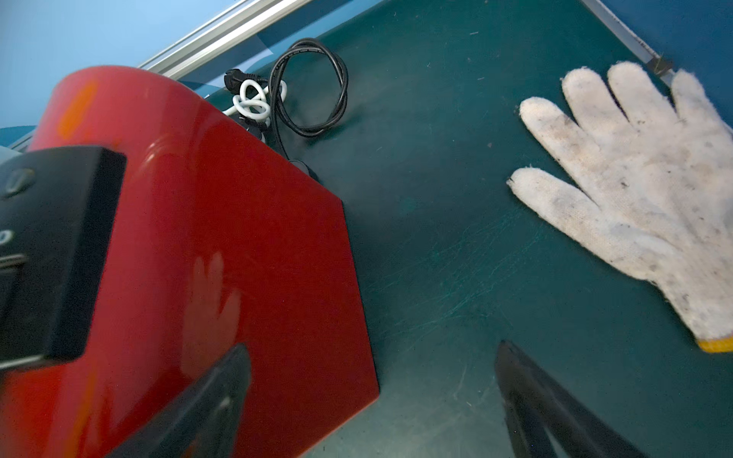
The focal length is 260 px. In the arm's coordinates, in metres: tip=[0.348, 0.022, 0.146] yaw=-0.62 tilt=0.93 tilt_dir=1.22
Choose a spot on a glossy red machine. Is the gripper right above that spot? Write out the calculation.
Glossy red machine: at (230, 264)
Where the gripper would land: (420, 356)
Offset right in the image ≈ -0.061 m
Offset up in the image ≈ 0.037 m
Image right, in the arm's axes = (cos(yaw), sin(yaw)) = (cos(-0.62), sin(-0.62)) = (0.814, -0.581)
Image up, in the arm's axes = (-sin(yaw), cos(yaw)) = (0.581, 0.814)
Move = offset right * image right + offset up * image up = -0.061 * (0.814, -0.581) + 0.037 * (0.581, 0.814) = (-0.028, 0.066) m
Target = tip + move = (0.348, 0.022) + (-0.028, 0.066) = (0.320, 0.088) m
Length of the move = sqrt((-0.028)^2 + 0.066^2) = 0.072 m
Lined up (within 0.02 m)? 0.072 >= 0.02, so no
